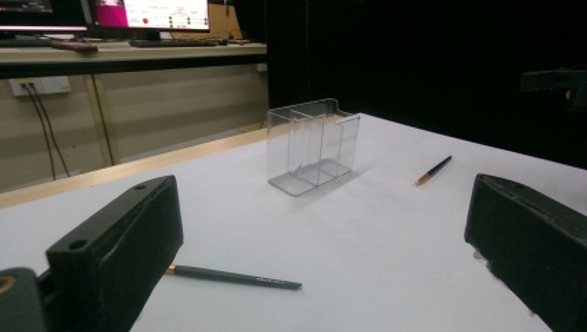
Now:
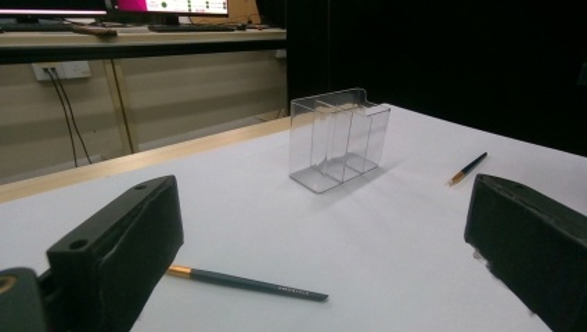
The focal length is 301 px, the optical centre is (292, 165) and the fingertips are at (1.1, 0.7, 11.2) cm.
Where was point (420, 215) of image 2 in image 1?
[389, 213]
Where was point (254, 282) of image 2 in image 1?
[233, 275]
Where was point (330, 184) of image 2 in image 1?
[306, 188]
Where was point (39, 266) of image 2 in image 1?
[38, 266]
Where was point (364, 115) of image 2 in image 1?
[335, 123]
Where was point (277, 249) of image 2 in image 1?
[256, 246]
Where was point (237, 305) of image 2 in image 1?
[218, 295]
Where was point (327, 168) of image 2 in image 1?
[303, 173]
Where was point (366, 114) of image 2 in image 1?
[336, 122]
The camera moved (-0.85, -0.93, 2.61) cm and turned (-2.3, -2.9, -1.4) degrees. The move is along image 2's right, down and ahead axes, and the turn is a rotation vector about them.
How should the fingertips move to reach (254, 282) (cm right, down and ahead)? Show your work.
In image 1: (233, 275)
Lens distortion: small
Corrected for the turn = (233, 275) rotated by (2.3, 2.9, 1.4) degrees = (247, 259)
Shift in y = 259 - 282 = -23 px
Pixels from centre = 259 - 165 = 94 px
Depth = (focal length * move down - pixels from centre * move ahead) / shift = (301 * (-0.93) - 94 * 2.61) / (-23) = (-279.93 - 245.34) / (-23) = -525.27 / (-23) = 22.8 cm
Right of the camera = (x - centre x) * depth / focal length = (254 - 292) * 22.8 / 301 = -2.9 cm
Down from the camera = (y - centre y) * depth / focal length = (282 - 165) * 22.8 / 301 = 8.9 cm
From the fingertips = (right, down, depth) - fingertips = (-2.9, 8.9, 22.8) - (1.1, 0.7, 11.2) = (-4.0, 8.2, 11.6) cm
Would closing now pinch that exact spot? no
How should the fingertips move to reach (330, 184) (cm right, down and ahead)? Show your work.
In image 1: (306, 188)
Lens distortion: small
Corrected for the turn = (306, 188) rotated by (2.3, 2.9, 1.4) degrees = (321, 176)
Shift in x = 321 - 330 = -9 px, too small to triangulate
Depth ~ 36.1 cm
Right of the camera = (x - centre x) * depth / focal length = (330 - 292) * 36.1 / 301 = 4.6 cm
Down from the camera = (y - centre y) * depth / focal length = (184 - 165) * 36.1 / 301 = 2.3 cm
From the fingertips = (right, down, depth) - fingertips = (4.6, 2.3, 36.1) - (1.1, 0.7, 11.2) = (3.5, 1.6, 24.9) cm
Would closing now pinch that exact spot? no
